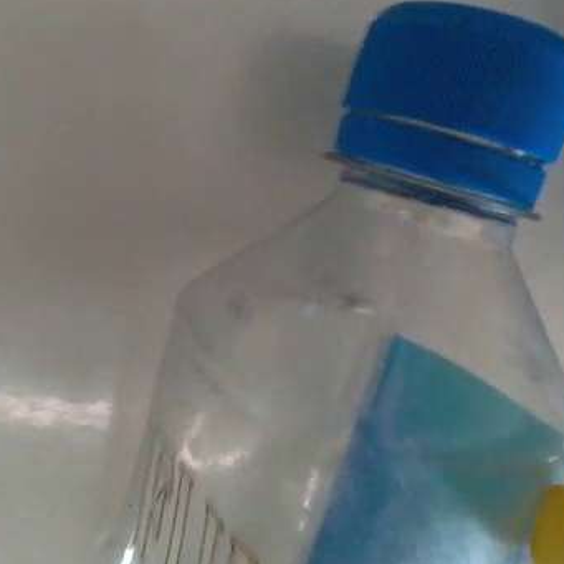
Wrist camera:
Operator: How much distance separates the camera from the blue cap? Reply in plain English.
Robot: Roughly 77 mm from the viewpoint.
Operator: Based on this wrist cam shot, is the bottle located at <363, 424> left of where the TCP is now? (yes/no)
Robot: no
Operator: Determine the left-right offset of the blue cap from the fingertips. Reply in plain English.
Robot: My estimate is 27 mm right.
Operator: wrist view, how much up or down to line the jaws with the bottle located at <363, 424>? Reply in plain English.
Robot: Looks like 20 mm up.
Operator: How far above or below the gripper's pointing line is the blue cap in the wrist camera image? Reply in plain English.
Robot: Around 58 mm up, I think.
